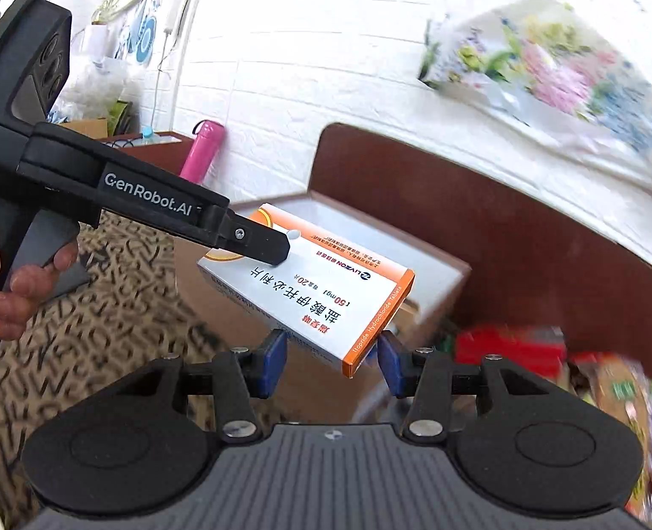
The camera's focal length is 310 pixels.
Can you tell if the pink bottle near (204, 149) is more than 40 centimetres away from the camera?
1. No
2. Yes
2
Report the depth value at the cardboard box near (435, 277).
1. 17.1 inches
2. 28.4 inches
1
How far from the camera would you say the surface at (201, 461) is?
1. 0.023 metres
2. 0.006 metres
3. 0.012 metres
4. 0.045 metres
4
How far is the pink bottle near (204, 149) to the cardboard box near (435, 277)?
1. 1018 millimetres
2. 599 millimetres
2
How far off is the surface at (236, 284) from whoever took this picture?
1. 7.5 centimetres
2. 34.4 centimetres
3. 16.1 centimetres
3
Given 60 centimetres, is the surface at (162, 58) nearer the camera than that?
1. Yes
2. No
2
